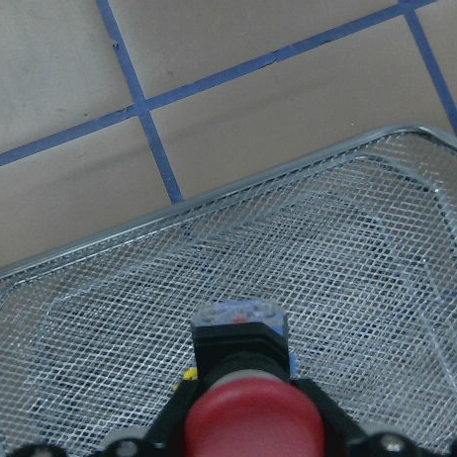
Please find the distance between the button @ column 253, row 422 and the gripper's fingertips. 4.1 centimeters
